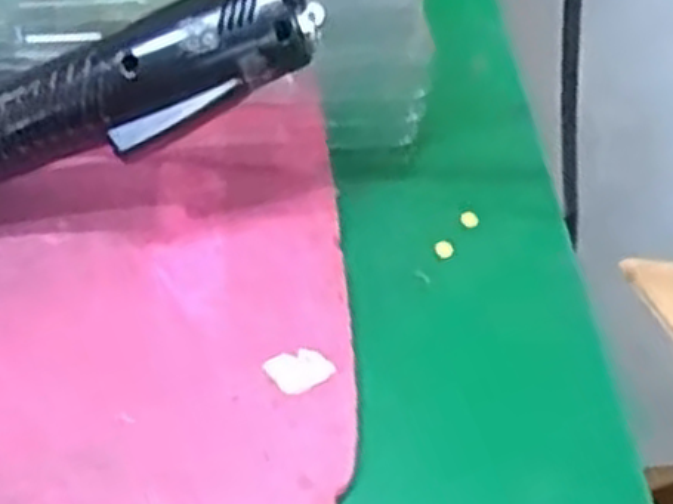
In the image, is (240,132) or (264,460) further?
(240,132)

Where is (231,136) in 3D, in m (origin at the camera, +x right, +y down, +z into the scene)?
(-0.046, -0.050, 0.458)

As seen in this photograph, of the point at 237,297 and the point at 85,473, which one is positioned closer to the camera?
the point at 85,473

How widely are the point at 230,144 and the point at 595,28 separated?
1493mm

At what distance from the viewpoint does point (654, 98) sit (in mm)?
1868

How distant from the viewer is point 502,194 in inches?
18.38

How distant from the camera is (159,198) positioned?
17.13 inches

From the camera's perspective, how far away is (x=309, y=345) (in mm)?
398

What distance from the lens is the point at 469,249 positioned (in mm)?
449

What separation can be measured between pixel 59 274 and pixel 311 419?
0.376ft

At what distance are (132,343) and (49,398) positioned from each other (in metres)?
0.037

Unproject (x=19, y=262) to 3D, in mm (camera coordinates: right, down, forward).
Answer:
(-123, 4, 405)

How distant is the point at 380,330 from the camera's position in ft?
1.387

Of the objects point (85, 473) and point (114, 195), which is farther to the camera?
point (114, 195)

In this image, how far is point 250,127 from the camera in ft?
1.505

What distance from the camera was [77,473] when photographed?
1.177ft

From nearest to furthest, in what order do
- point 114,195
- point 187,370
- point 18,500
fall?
point 18,500 → point 187,370 → point 114,195

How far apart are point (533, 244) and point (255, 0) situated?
15.9 cm

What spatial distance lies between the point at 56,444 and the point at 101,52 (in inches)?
5.47

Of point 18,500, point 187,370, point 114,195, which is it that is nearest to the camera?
point 18,500

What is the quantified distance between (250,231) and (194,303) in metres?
0.043

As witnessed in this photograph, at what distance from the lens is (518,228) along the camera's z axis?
1.485ft

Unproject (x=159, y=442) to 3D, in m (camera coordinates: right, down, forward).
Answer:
(-0.063, 0.067, 0.370)
